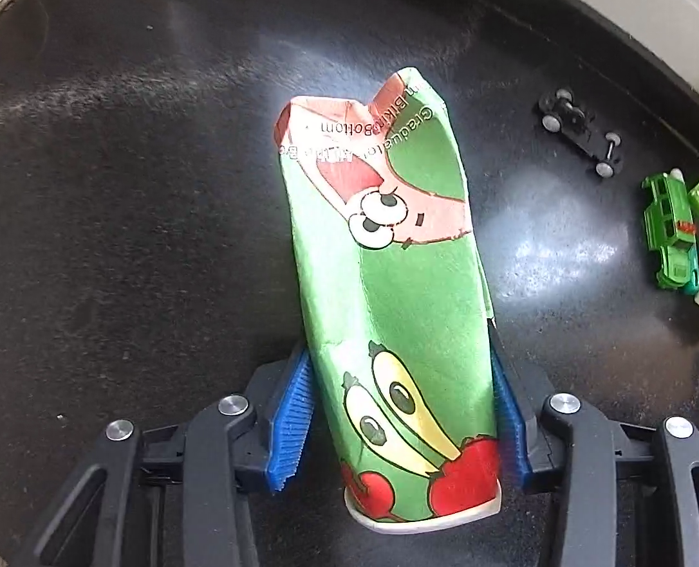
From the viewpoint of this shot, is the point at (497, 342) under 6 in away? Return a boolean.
true
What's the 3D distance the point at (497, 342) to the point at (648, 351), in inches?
~6.9 in
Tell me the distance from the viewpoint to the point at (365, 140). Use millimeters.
~111 mm
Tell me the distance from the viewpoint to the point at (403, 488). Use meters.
~0.098 m
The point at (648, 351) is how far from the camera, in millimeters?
~195 mm
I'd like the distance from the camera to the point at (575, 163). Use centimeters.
~21.4 cm
